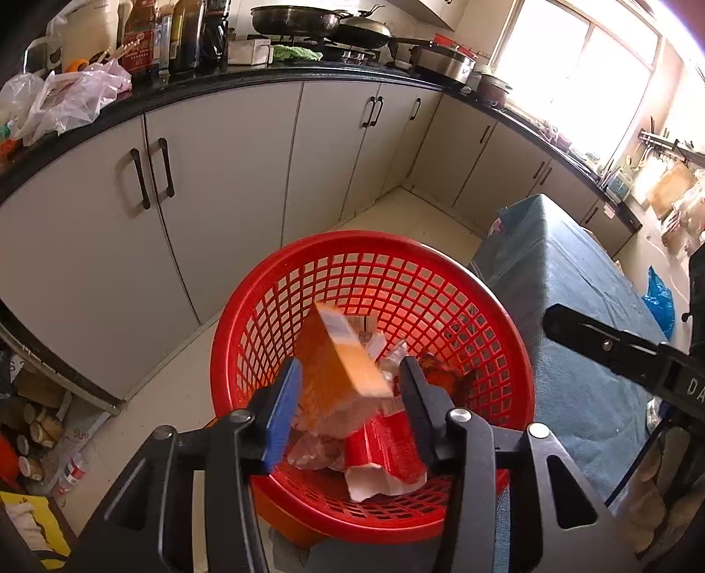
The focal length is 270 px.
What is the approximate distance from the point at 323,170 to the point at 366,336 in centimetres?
77.7

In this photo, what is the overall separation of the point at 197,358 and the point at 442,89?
1.75 meters

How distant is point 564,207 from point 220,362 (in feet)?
5.74

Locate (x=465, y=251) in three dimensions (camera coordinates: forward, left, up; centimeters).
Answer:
(147.3, -66.9, 23.9)

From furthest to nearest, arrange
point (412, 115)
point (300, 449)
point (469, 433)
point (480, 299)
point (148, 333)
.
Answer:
point (412, 115), point (148, 333), point (480, 299), point (300, 449), point (469, 433)

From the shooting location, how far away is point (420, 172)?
1.61 metres

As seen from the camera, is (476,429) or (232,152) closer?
(476,429)

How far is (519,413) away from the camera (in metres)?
0.14

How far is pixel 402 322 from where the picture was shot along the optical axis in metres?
0.25

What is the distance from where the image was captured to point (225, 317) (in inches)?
5.39

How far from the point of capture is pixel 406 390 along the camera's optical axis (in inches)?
4.07

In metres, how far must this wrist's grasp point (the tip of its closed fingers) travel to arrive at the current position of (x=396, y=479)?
0.10

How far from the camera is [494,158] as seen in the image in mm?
1268

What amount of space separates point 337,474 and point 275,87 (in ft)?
2.21

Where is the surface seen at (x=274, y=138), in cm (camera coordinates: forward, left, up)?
(57.6, 18.8, 38.4)

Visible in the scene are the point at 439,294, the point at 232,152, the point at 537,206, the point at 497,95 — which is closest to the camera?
the point at 439,294

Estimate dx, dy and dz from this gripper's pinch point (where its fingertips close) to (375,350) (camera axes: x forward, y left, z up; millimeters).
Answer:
(102, -22, -16)

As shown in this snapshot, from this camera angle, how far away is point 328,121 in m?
0.69

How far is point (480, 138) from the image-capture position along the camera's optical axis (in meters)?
1.25

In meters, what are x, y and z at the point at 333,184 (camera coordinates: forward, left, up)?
(0.981, 0.064, 0.415)

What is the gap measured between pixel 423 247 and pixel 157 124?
46.7cm

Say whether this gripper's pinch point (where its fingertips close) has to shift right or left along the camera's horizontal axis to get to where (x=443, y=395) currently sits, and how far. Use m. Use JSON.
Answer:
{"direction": "right", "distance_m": 0.035}

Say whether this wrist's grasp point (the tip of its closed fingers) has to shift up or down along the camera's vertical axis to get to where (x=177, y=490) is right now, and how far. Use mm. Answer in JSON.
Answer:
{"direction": "down", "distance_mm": 20}

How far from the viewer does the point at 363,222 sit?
54.67 inches

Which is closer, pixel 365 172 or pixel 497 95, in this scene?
pixel 365 172

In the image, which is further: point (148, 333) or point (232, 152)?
point (148, 333)

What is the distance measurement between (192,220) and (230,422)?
59.2cm
